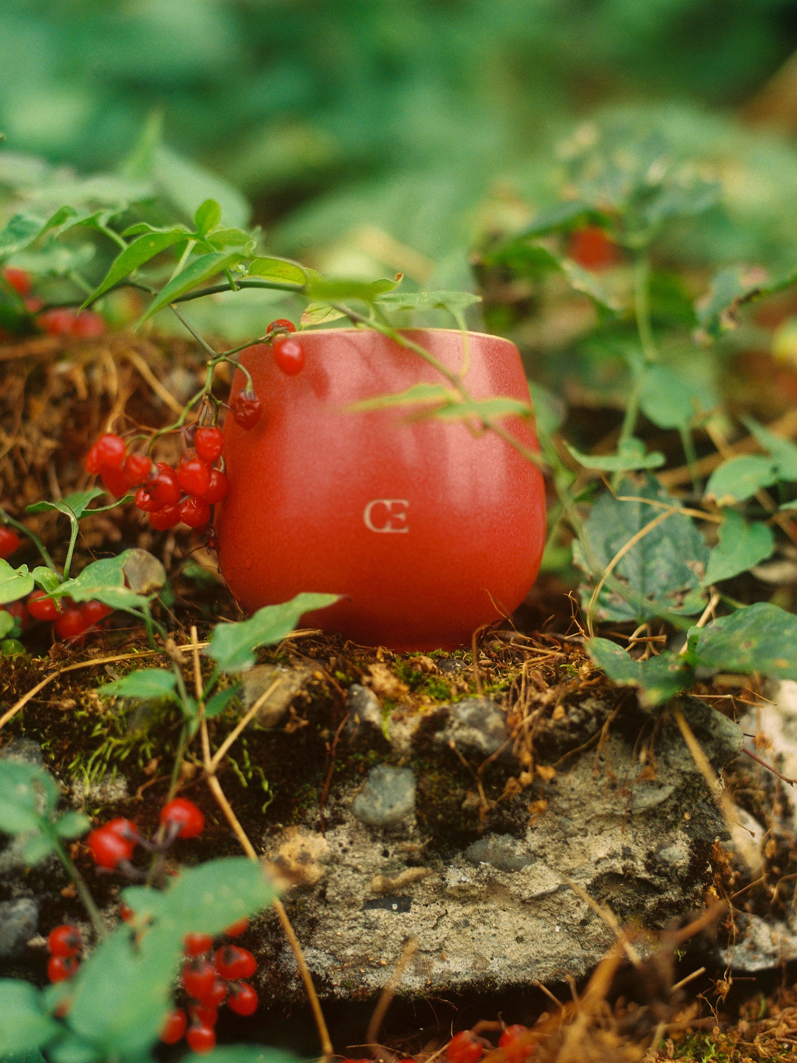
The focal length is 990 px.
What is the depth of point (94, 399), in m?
0.37
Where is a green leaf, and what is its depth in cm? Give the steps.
Pixel: (646, 560)
Opposite edges: (609, 491), (668, 612)
Size in the image = √((668 - 609)² + (612 - 491)²) = 135 px
Real size ≈ 4.4 cm
Depth = focal length × real size / size in the image = 990 × 4.4 / 135 = 32.3 cm
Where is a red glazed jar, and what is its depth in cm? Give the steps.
Pixel: (379, 491)
Opposite edges: (233, 392), (532, 577)
Size in the image = √((532 - 233)² + (577 - 392)²) = 352 px
Real size ≈ 9.5 cm
Depth = focal length × real size / size in the image = 990 × 9.5 / 352 = 26.7 cm
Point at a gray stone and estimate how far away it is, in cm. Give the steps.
Pixel: (476, 728)
Opposite edges: (449, 715), (515, 761)
Size in the image = √((515 - 449)² + (761 - 715)²) = 80 px
Real size ≈ 2.2 cm
Depth = focal length × real size / size in the image = 990 × 2.2 / 80 = 27.2 cm
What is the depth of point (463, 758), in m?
0.26
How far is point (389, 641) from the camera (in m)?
0.28
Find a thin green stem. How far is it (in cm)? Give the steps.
Pixel: (81, 889)
Opposite edges: (54, 837), (104, 935)
Size in the image = √((104 - 54)² + (935 - 837)²) = 110 px
Real size ≈ 2.3 cm
Depth = focal length × real size / size in the image = 990 × 2.3 / 110 = 20.7 cm
